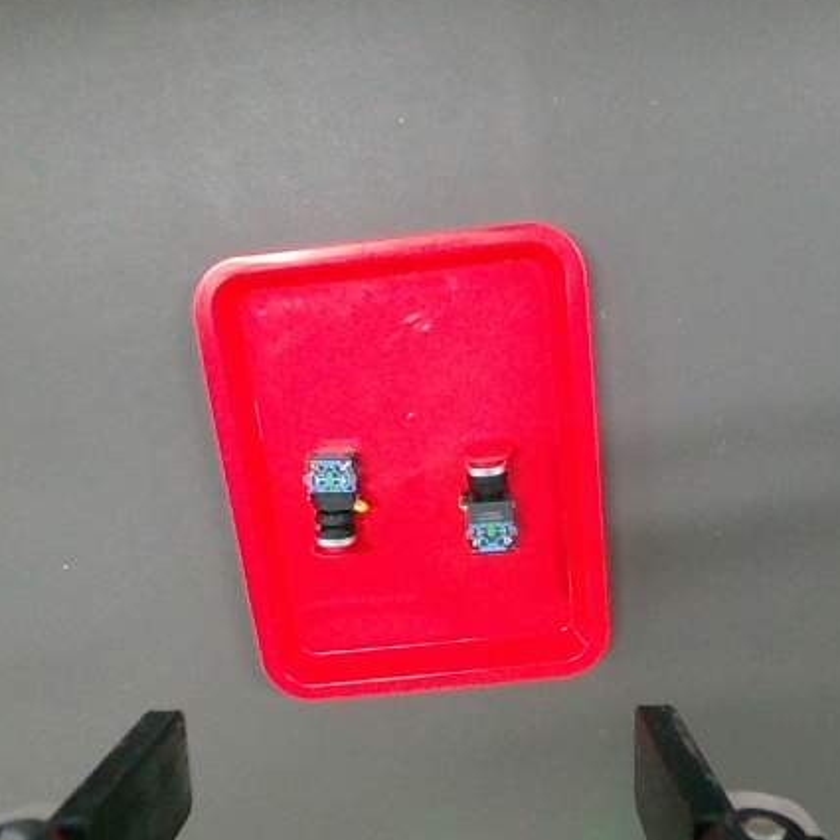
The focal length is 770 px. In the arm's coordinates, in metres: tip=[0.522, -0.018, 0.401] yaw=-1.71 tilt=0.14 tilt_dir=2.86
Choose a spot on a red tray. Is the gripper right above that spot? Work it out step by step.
Red tray: pixel (250, 501)
Where the gripper would land: (460, 426)
Gap right in the picture ≈ -0.157 m
Gap up in the picture ≈ -0.052 m
Picture right, in the arm's axes = (cos(yaw), sin(yaw)) = (cos(-1.71), sin(-1.71)) = (-0.139, -0.990)
Picture up, in the arm's axes = (-sin(yaw), cos(yaw)) = (0.990, -0.139)
Move = gap right × picture right + gap up × picture up = -0.157 × (-0.139, -0.990) + (-0.052) × (0.990, -0.139) = (-0.030, 0.163) m
New position = tip + move = (0.522, -0.018) + (-0.030, 0.163) = (0.492, 0.145) m
Distance to move = √((-0.030)² + 0.163²) = 0.166 m
Lined up (within 0.02 m)? 0.166 ≥ 0.02, so no
